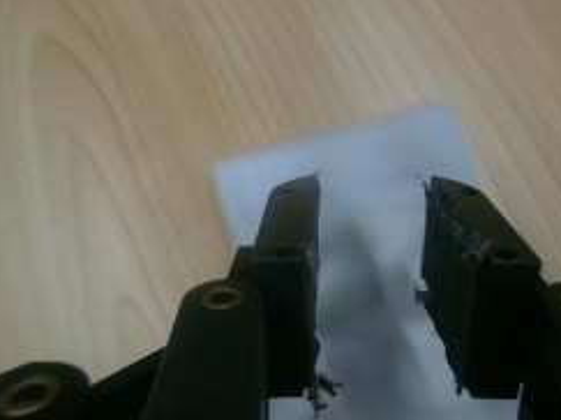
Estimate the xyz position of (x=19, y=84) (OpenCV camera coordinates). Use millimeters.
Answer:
(-78, -38, 157)

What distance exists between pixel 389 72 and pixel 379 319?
77 millimetres

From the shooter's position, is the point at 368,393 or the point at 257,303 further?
the point at 368,393

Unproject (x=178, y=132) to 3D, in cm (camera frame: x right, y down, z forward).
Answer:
(-3.0, -2.3, 15.1)

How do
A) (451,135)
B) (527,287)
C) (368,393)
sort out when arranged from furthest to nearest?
(451,135) → (368,393) → (527,287)

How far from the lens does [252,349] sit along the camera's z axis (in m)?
0.062

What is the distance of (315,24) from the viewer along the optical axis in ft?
0.529

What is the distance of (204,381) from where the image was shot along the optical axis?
5.7 centimetres

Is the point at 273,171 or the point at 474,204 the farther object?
the point at 273,171

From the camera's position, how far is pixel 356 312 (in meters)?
0.132

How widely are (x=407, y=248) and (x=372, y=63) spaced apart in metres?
0.061

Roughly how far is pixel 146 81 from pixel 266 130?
0.132 ft

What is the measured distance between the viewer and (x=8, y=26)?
163 mm

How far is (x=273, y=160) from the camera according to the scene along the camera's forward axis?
0.146 metres

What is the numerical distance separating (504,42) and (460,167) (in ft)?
0.160

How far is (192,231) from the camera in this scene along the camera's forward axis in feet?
0.464

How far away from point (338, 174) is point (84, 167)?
7.3 centimetres

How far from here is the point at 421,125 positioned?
149mm

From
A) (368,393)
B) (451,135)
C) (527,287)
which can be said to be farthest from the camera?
(451,135)

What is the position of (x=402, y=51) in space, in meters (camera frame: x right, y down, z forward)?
(0.039, -0.051, 0.157)

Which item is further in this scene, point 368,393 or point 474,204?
point 368,393

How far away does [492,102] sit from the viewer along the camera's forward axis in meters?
0.152

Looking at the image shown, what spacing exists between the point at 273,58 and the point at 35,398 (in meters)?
0.122
